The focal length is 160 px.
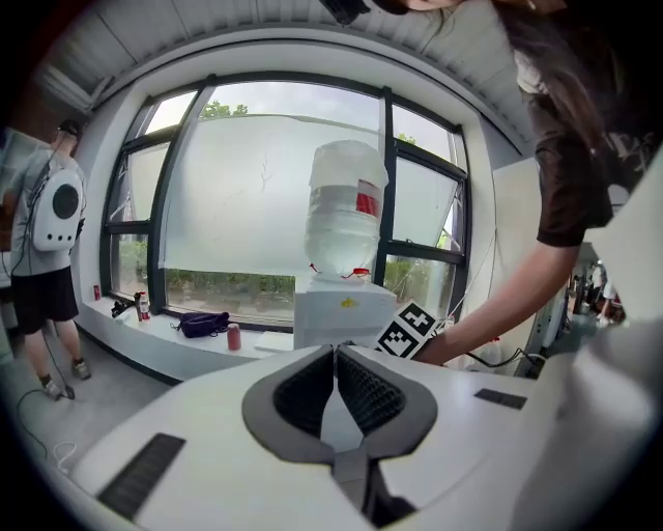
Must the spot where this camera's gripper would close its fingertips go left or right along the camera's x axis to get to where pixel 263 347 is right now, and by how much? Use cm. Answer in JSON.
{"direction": "left", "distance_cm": 40.6}

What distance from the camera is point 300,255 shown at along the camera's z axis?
1.05 m

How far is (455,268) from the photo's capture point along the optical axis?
1337 mm

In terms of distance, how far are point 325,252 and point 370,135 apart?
122.1 cm

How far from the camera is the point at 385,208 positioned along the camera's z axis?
1.03m

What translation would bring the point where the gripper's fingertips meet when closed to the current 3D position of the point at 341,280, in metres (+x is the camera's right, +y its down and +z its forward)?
(0.014, -0.015, 0.376)

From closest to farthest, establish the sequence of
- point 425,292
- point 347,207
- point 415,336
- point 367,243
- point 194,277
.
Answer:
point 415,336
point 347,207
point 367,243
point 194,277
point 425,292

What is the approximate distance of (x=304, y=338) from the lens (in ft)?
1.30

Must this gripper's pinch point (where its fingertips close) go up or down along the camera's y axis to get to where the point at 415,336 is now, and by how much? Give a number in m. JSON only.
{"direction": "down", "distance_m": 0.047}

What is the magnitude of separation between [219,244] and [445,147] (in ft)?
7.52

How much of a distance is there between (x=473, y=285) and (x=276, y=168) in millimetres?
1888

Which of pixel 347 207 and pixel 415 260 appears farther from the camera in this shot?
pixel 415 260

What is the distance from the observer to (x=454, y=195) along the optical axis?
126.3 centimetres

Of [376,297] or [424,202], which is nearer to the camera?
[376,297]

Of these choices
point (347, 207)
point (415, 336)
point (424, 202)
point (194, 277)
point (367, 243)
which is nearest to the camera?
point (415, 336)

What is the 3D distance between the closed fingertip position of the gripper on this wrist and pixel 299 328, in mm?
314

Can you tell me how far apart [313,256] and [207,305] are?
3.520 feet

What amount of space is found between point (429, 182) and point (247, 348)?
1.81 metres

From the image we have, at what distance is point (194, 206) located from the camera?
0.88m

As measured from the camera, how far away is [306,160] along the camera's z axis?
0.98 meters

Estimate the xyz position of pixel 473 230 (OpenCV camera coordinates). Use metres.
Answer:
(1.304, -0.351, 1.159)

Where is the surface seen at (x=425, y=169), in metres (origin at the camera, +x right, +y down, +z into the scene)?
(0.786, -0.854, 1.113)

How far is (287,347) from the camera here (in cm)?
82.7

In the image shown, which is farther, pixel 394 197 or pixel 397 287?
pixel 397 287

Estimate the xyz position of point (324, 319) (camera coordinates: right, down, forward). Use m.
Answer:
(-0.025, 0.136, 0.401)

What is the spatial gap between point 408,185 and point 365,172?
90.4 cm

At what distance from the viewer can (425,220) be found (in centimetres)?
115.7
